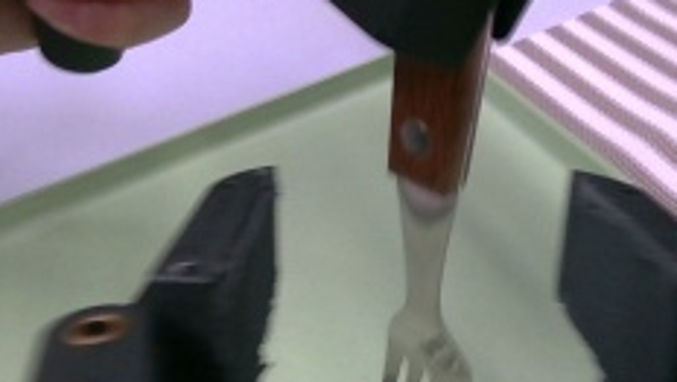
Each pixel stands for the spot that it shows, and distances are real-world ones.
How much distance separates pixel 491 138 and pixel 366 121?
0.062 meters

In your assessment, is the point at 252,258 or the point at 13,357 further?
the point at 13,357

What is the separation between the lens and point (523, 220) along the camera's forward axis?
0.824ft

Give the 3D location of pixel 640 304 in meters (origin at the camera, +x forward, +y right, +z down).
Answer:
(0.081, 0.039, 0.015)

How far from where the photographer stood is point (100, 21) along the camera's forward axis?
0.173 m

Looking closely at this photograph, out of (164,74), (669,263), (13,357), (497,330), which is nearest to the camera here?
(669,263)

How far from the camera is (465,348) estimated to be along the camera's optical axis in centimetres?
21.7

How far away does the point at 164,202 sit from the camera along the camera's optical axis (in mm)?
290

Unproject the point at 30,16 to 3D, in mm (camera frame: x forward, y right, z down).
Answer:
(186, -90, -51)

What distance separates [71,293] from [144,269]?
3.0cm

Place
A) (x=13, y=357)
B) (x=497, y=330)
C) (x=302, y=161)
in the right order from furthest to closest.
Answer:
(x=302, y=161) > (x=13, y=357) > (x=497, y=330)

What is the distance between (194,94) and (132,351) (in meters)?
0.302

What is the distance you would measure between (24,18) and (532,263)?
190mm

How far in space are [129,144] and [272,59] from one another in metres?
0.094

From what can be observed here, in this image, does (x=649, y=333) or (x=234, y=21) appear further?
(x=234, y=21)

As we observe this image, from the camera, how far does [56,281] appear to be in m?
0.266

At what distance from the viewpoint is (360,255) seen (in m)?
0.252

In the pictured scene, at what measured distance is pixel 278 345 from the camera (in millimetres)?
229

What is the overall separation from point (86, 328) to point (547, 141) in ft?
0.793

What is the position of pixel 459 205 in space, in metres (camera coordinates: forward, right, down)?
(0.266, 0.051, 0.006)

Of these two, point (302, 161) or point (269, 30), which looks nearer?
point (302, 161)

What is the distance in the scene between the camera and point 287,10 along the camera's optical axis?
404mm

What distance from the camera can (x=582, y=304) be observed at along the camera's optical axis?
0.328 feet
